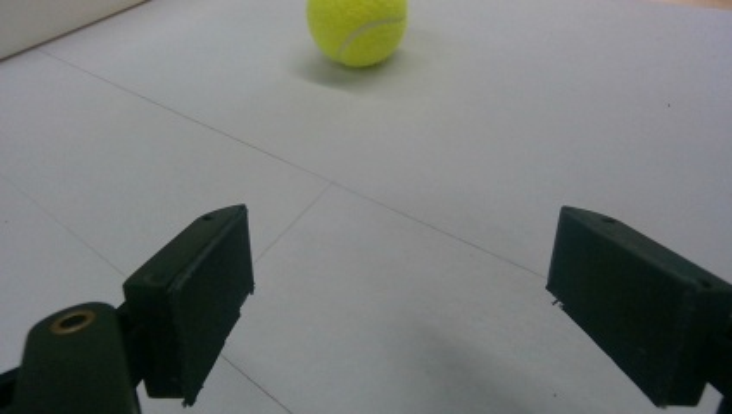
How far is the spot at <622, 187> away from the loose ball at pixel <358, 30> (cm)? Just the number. 17
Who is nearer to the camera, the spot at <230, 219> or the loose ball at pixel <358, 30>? spot at <230, 219>
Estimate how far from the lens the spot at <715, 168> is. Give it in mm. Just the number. 183
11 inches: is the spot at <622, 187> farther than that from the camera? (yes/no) no
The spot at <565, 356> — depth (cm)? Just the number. 13
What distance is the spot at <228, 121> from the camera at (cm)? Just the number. 23
